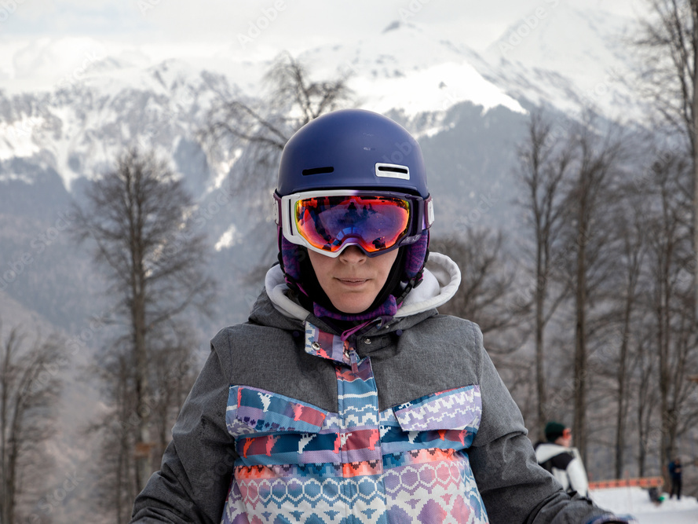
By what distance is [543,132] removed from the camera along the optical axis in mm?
17051

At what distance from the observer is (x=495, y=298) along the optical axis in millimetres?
16627

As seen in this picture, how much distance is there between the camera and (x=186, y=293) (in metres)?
15.7

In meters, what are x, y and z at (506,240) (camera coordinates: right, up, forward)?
(4.50, 0.63, 18.56)

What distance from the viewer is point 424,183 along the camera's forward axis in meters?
1.78

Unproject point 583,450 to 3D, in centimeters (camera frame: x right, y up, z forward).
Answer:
(776, -623, 2136)

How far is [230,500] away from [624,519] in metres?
0.91

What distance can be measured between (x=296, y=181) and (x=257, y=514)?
0.83m

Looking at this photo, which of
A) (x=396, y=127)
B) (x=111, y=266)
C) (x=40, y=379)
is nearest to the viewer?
(x=396, y=127)

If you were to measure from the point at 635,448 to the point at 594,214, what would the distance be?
1435 inches

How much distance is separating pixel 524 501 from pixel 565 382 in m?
22.3

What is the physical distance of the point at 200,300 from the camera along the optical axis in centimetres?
1562

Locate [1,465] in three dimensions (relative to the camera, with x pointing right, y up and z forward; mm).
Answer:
(-10113, -5928, 19188)

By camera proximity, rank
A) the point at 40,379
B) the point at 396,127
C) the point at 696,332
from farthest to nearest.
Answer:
the point at 40,379 > the point at 696,332 > the point at 396,127

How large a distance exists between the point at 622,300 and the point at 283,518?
23.5 meters

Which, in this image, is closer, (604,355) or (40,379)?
(40,379)

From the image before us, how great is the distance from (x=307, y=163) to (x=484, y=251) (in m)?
16.0

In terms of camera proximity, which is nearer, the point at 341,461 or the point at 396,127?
the point at 341,461

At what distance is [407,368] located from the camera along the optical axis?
161cm

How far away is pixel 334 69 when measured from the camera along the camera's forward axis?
10273 mm

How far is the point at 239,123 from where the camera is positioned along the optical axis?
997cm

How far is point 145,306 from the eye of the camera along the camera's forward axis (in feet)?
48.7
